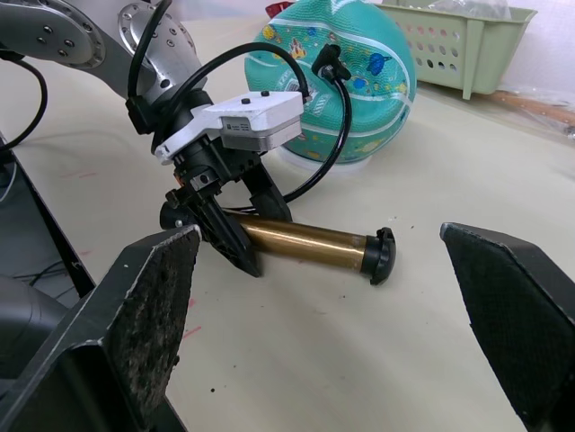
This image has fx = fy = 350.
How much length does the black fitting near (378, 261) have?
a. 3 cm b. 4 cm c. 7 cm

b.

open gripper how much for the black fitting near (378, 261)?
a. 2 cm b. 4 cm

a.

Tell me the distance from the viewpoint to the black fitting near (378, 261).
a. 26 cm b. 18 cm

a.

